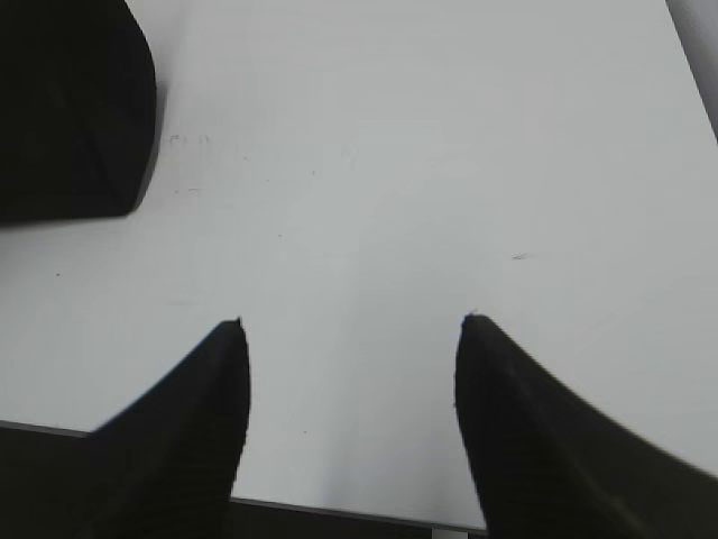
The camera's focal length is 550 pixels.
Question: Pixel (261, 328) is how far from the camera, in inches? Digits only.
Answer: 14.6

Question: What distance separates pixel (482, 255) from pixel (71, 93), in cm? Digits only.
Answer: 29.2

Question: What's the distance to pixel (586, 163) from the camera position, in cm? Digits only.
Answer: 44.3

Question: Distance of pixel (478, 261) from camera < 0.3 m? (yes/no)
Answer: No

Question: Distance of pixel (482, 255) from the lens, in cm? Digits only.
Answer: 39.9

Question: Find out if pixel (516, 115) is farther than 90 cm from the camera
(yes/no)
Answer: No

